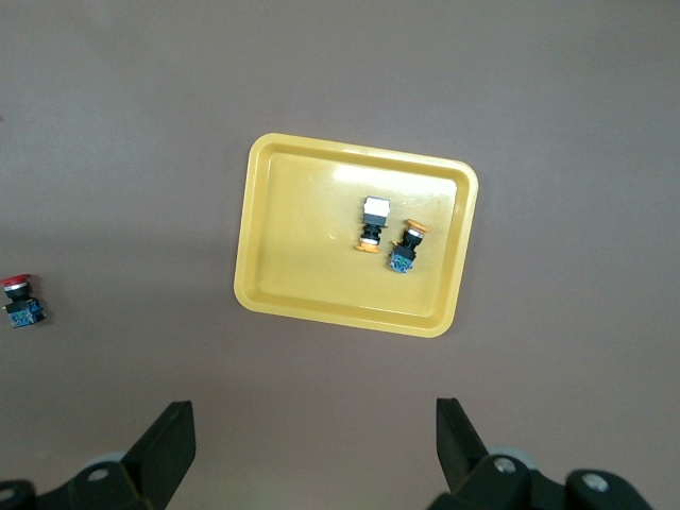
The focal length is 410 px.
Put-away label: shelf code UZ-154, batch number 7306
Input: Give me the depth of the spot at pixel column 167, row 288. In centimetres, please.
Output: 65.0
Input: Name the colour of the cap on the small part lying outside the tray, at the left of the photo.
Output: Red
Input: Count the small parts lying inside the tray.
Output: Two
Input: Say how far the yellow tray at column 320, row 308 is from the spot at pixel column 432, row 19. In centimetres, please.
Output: 45.2
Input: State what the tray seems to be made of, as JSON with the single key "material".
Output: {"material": "plastic"}
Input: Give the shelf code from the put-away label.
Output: UZ-154
